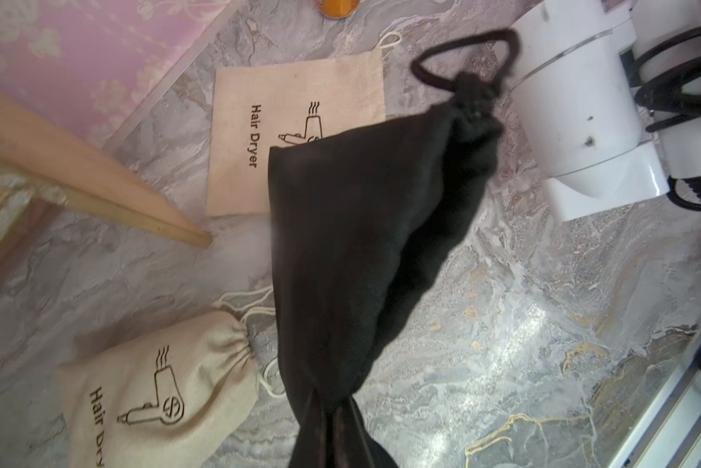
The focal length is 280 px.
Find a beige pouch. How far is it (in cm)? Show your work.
Pixel: (158, 397)
Endpoints: (70, 446), (257, 381)
Apparent size = √((257 - 70)² + (446 - 381)²) = 198 px
Physical size ≈ 19.9 cm
Depth = focal length · physical size / apparent size = 280 · 19.9 / 198 = 28.1 cm
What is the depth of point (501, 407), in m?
0.306
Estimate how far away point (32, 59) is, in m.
0.318
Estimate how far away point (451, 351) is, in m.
0.321
